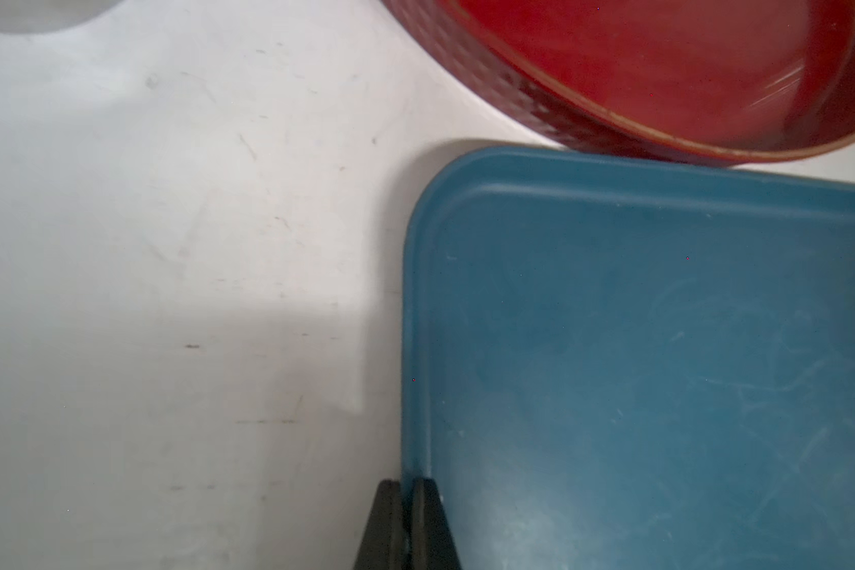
> If I wanted my jaws lined up with the tray at (672, 371), how far would I slide sideways in centimeters? Roughly is fine. Just the number. Use signs: + is right.
+9
> Along the gripper's forward direction, how far do the fingertips have left to the tray at (672, 371) in centimeters? Roughly is fine. Just the number.
3
> wrist camera: gripper needs up or down to point at the tray at (672, 371)?
up
